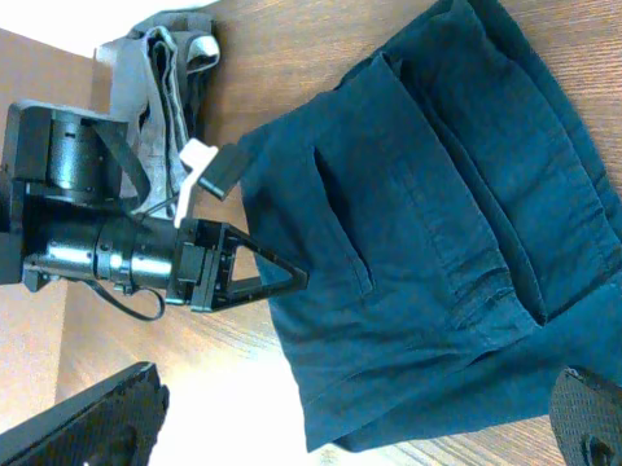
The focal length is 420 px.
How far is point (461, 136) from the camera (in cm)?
30.0
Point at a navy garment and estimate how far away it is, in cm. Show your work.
Location: (429, 192)
Opposite edges: (393, 38), (515, 420)
Size in the image = √((515 − 393)² + (420 − 38)²) = 401 px
Actual size ≈ 29.4 cm
Distance = focal length × actual size ÷ size in the image = 420 × 29.4 ÷ 401 = 30.8 cm
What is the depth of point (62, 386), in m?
0.868
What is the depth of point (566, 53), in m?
0.266
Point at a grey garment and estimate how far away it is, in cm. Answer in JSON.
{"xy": [167, 51], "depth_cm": 51.1}
